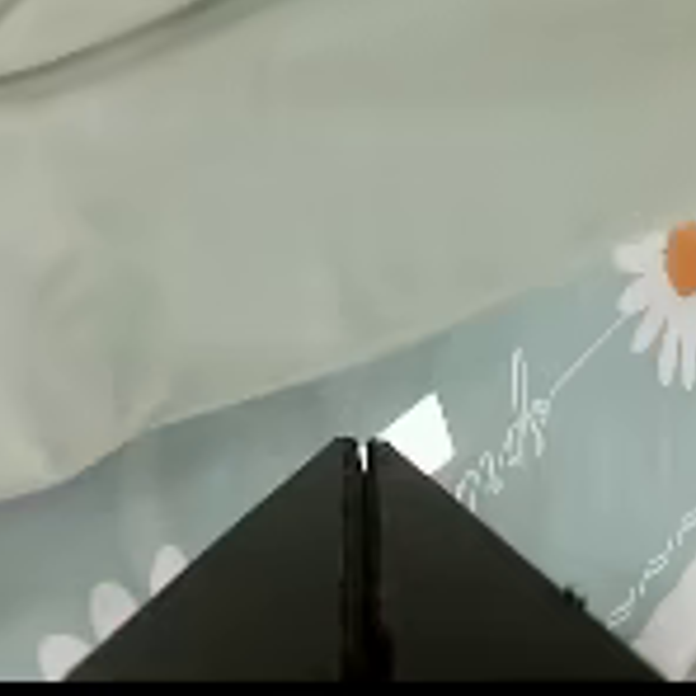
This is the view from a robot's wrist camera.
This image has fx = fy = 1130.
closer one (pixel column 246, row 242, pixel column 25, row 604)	pixel column 25, row 604
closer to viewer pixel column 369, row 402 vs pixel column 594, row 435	pixel column 369, row 402
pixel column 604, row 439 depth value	47.6cm
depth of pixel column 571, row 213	45.5cm
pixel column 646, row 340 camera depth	49.8cm
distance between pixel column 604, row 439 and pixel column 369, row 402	14.0cm
